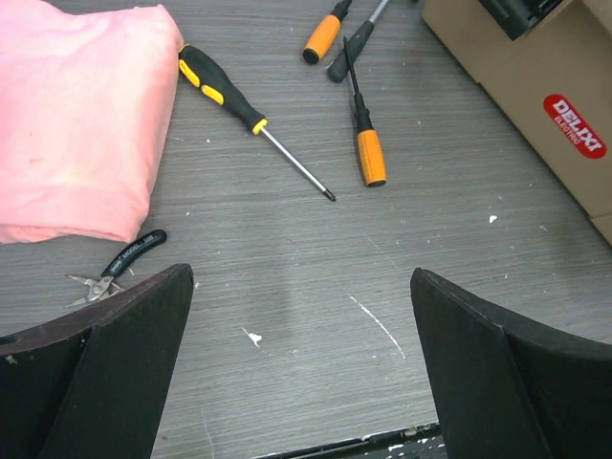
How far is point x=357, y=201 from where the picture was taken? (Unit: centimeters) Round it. 37cm
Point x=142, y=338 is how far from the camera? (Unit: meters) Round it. 0.10m
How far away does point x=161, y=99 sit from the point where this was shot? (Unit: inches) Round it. 13in
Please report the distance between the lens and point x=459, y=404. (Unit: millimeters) 104mm
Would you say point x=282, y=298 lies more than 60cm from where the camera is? No
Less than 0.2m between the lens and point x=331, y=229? No
